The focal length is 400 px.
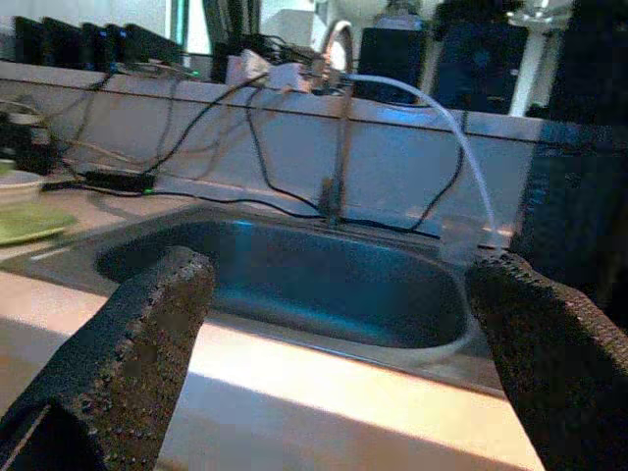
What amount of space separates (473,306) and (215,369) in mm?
222

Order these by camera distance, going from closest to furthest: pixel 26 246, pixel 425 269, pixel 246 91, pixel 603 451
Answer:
1. pixel 603 451
2. pixel 26 246
3. pixel 425 269
4. pixel 246 91

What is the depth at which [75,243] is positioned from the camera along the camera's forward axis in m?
0.486

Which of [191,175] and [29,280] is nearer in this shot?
[29,280]

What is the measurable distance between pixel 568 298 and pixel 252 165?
747 mm

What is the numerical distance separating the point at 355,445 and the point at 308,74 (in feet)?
1.416

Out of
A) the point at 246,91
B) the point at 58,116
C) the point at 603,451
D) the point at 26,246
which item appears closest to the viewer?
the point at 603,451

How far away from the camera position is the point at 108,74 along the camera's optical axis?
741mm

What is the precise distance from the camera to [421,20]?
812 mm

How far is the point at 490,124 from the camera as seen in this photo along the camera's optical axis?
2.119 ft

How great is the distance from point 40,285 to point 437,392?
1.183 feet

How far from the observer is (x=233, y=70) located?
31.08 inches

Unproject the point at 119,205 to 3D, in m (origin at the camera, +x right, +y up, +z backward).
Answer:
(-0.337, 0.044, -0.700)

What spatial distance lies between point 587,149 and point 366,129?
1.252 feet

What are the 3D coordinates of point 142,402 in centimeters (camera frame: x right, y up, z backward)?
(-2.8, -2.9, -6.6)

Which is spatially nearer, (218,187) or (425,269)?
(425,269)

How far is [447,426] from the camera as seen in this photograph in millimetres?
249

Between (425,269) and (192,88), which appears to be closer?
(425,269)

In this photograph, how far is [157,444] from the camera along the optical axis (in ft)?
0.233

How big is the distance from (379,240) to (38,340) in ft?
1.633

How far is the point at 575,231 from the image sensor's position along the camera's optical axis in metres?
0.379

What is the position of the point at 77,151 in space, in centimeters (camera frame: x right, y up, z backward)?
(-52.5, 17.8, -89.3)

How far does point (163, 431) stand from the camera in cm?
7.3
